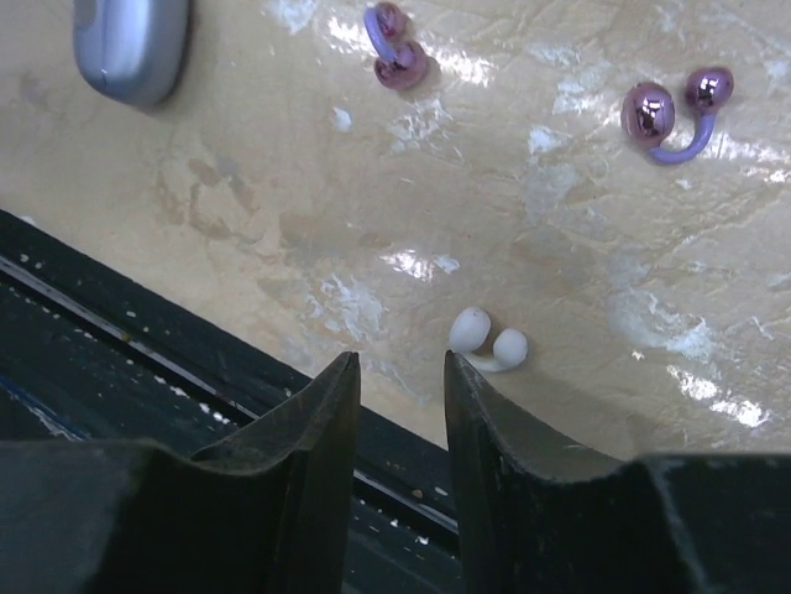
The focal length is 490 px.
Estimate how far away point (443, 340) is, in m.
0.191
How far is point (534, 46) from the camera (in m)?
0.160
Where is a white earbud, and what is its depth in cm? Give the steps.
Location: (471, 328)
Opposite edges: (454, 324), (520, 362)
Size in the image = √((520 − 454)² + (362 − 324)²) = 76 px
Actual size ≈ 2.8 cm
Distance = focal length × actual size / size in the image = 490 × 2.8 / 76 = 18.1 cm
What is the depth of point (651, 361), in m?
0.164
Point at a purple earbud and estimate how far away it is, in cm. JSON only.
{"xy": [649, 110], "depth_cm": 13.8}
